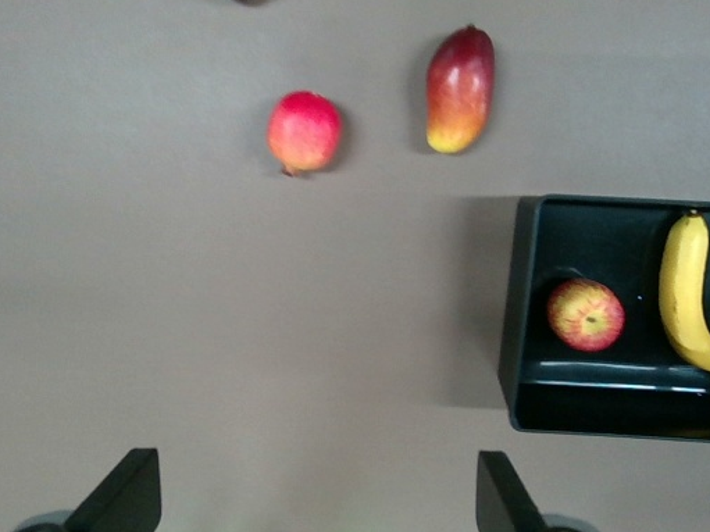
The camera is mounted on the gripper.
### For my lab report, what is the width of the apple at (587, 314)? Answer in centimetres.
7.6 cm

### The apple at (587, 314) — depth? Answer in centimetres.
55.2 cm

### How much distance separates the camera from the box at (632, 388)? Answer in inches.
25.1 in

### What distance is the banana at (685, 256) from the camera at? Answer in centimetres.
56.2 cm

